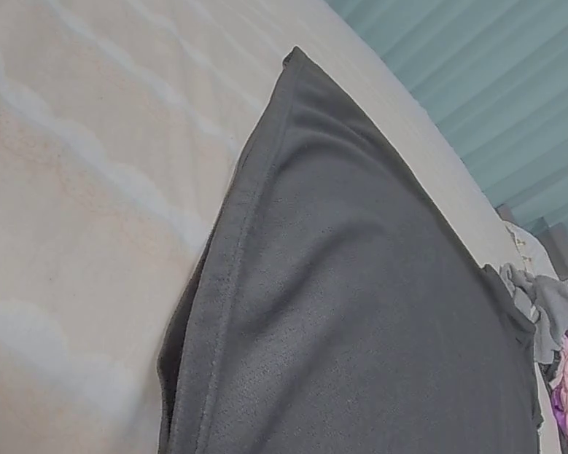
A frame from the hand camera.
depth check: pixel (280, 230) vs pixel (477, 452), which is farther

Pixel (477, 452) is more distant.

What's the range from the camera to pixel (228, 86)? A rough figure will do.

The depth is 27cm.

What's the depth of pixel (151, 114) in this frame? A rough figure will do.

Looks like 18cm.

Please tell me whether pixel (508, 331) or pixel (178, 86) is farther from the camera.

pixel (508, 331)

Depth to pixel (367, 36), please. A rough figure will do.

Its depth is about 157cm.

